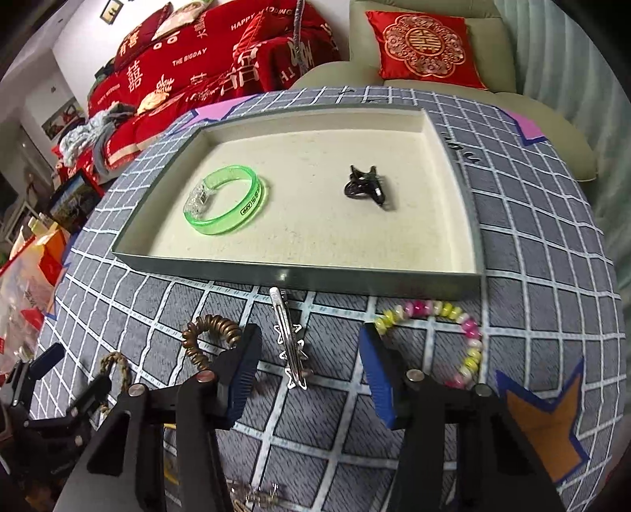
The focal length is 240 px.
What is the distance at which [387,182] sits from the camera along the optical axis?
0.19 metres

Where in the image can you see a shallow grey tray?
(300, 276)

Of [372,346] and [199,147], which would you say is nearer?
[372,346]

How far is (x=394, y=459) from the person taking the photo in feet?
0.32

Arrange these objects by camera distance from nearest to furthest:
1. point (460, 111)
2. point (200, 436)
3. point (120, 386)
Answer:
1. point (200, 436)
2. point (120, 386)
3. point (460, 111)

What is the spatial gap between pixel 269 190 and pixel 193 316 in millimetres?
127

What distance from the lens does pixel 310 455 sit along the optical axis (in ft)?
0.35

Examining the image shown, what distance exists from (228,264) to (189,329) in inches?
2.07

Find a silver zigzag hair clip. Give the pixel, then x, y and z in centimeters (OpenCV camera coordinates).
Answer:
(290,343), at (-1.1, 4.3, 13.8)

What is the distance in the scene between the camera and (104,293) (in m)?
0.20

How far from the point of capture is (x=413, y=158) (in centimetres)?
20.6

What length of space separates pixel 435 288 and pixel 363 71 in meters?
0.82

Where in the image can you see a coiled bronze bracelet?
(209, 335)

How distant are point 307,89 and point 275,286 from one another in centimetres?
39.8

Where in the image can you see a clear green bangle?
[225,201]

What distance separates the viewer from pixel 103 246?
0.24m

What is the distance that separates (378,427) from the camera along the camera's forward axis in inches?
4.27

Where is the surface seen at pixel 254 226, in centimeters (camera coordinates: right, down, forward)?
(-4.4, -3.5, 19.3)

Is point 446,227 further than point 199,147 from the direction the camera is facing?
No

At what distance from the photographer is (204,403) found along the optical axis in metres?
0.07

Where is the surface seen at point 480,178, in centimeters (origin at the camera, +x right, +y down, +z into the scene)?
(16.9, -9.0, 18.3)
